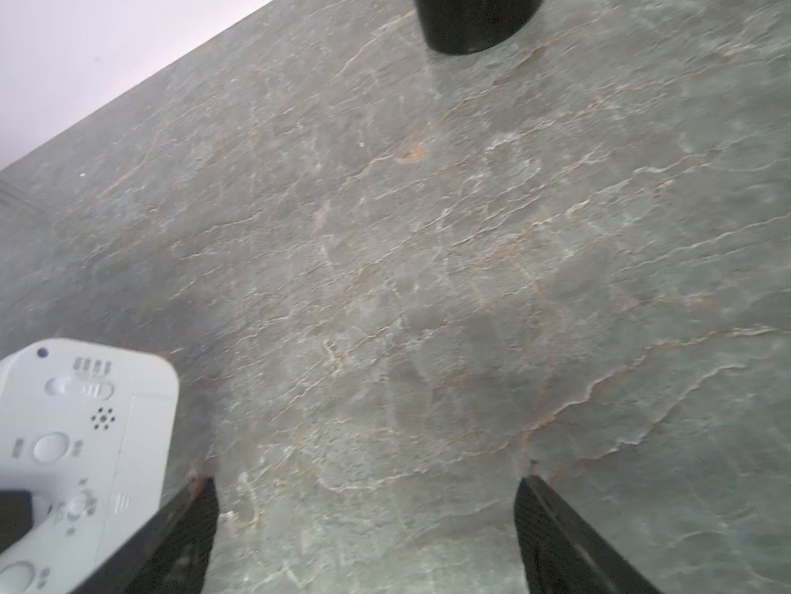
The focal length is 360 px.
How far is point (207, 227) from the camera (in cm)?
32.2
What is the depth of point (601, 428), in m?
0.15
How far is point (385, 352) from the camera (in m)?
0.21
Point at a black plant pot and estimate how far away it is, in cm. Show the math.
Location: (472, 13)
Endpoints: (418, 17), (530, 17)
Span in pixels = 530 - 418 = 112 px
Actual span ~ 7.7 cm
Depth = focal length * actual span / span in pixels = 360 * 7.7 / 112 = 24.8 cm
